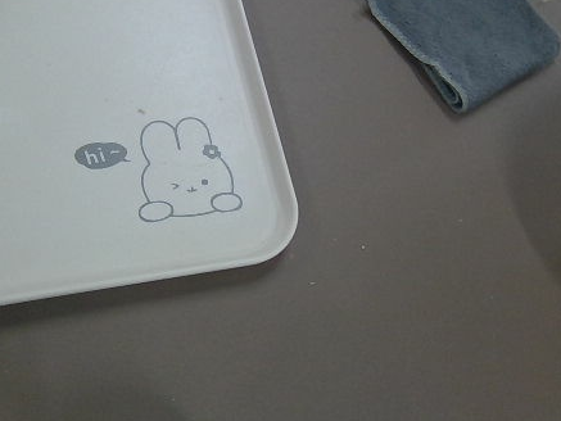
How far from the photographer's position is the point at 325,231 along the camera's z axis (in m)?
0.360

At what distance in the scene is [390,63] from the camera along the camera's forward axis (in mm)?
428

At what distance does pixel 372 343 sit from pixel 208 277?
0.333ft

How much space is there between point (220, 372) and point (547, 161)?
0.284 metres

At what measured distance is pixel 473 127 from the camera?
16.84 inches

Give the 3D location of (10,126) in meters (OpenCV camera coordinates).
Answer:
(-0.148, -0.046, 0.325)

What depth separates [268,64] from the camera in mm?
396

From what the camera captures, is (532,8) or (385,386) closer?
(385,386)

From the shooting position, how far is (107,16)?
1.218ft

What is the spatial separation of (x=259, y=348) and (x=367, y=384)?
6.4 centimetres

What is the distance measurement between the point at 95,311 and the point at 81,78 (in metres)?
0.139

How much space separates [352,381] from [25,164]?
0.704 feet

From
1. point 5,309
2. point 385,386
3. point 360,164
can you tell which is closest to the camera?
point 5,309

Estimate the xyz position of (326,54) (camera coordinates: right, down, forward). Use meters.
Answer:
(0.031, -0.106, 0.414)

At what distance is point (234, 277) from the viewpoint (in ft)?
1.086

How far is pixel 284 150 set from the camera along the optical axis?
374 mm

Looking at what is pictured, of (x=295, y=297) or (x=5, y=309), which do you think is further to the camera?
(x=295, y=297)

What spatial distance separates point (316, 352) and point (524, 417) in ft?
0.435

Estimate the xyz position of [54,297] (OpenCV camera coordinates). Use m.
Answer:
(-0.115, 0.044, 0.298)

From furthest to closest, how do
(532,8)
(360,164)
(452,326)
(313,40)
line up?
(532,8) > (313,40) > (360,164) > (452,326)

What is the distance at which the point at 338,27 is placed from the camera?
42.6 centimetres

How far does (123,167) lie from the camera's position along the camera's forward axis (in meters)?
0.336

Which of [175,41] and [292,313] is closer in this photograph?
[292,313]
